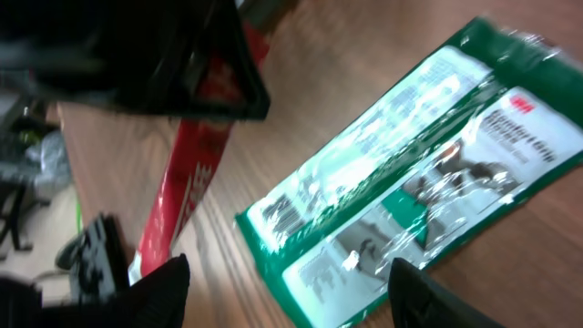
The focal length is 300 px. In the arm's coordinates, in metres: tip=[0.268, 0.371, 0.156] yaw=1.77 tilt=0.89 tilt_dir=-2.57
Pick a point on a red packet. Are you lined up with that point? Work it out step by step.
Red packet: at (187, 190)
Going straight down, the gripper lands at: (372, 277)
Error right in the image ~ -0.047 m
Error up in the image ~ 0.032 m
Image right, in the arm's axes = (cos(yaw), sin(yaw)) = (cos(1.77), sin(1.77)) = (-0.198, 0.980)
Image up, in the arm's axes = (-sin(yaw), cos(yaw)) = (-0.980, -0.198)
Move = error right * image right + error up * image up = -0.047 * (-0.198, 0.980) + 0.032 * (-0.980, -0.198) = (-0.022, -0.052) m
Target = tip + move = (0.268, 0.371) + (-0.022, -0.052) = (0.246, 0.319) m
Length of the move = sqrt((-0.022)**2 + (-0.052)**2) = 0.056 m
Lined up (within 0.02 m)? 0.056 >= 0.02, so no
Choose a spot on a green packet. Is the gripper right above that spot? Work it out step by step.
Green packet: at (409, 173)
Going straight down, the gripper lands at: (372, 277)
Error right in the image ~ 0.038 m
Error up in the image ~ 0.076 m
Image right, in the arm's axes = (cos(yaw), sin(yaw)) = (cos(1.77), sin(1.77)) = (-0.198, 0.980)
Image up, in the arm's axes = (-sin(yaw), cos(yaw)) = (-0.980, -0.198)
Move = error right * image right + error up * image up = 0.038 * (-0.198, 0.980) + 0.076 * (-0.980, -0.198) = (-0.082, 0.022) m
Target = tip + move = (0.268, 0.371) + (-0.082, 0.022) = (0.186, 0.393) m
Length of the move = sqrt((-0.082)**2 + 0.022**2) = 0.085 m
Lined up (within 0.02 m)? 0.085 >= 0.02, so no
